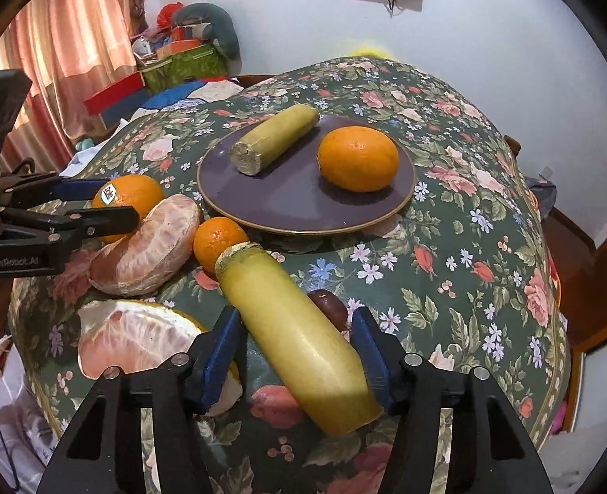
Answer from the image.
From the viewpoint of this photo, point x=192, y=252 is 14.3cm away.
From the flowered cloth at x=459, y=276 to the dark plate at x=294, y=204 it is 13.8cm.
The dark plate at x=294, y=204 lies at roughly 18.5cm from the camera.
The vector from point x=251, y=346 to point x=291, y=301 has a length of 3.6cm.
The distance separating point x=192, y=252 and point x=293, y=210 is roughly 7.8cm.
The straight-line distance between point x=346, y=162 and point x=330, y=63 is 49.9cm.
Of the flowered cloth at x=459, y=276 and point x=330, y=63, nearest the camera position is the flowered cloth at x=459, y=276.
